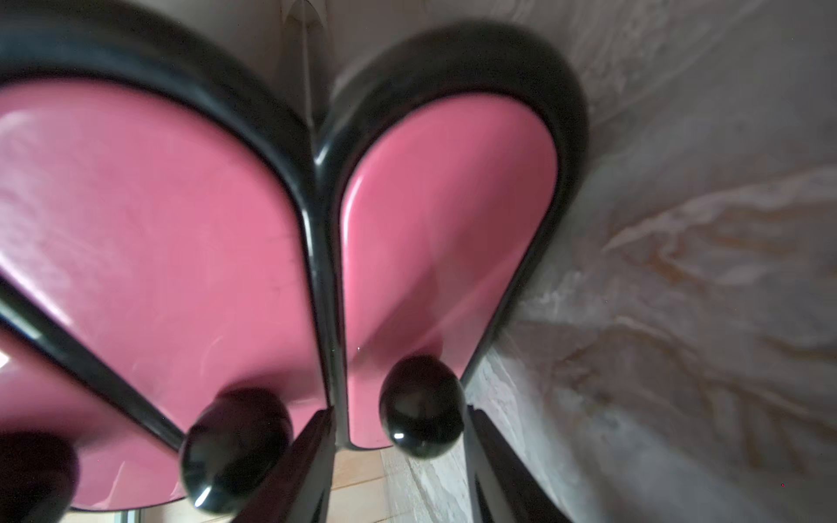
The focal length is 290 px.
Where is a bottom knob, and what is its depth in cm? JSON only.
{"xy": [420, 406], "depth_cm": 8.9}
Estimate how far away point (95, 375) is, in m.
0.075
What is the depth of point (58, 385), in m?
0.074
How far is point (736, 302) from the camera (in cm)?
4.7
